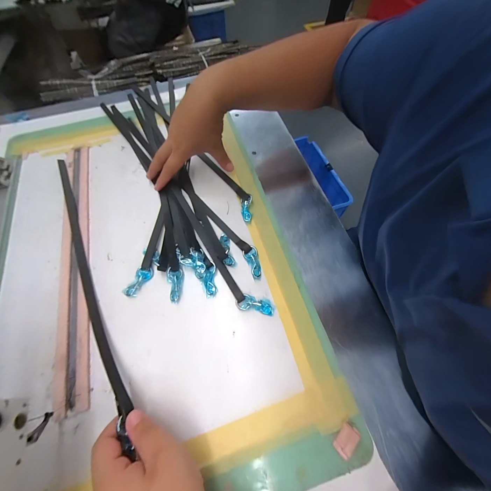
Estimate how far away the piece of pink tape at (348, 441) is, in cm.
25.2
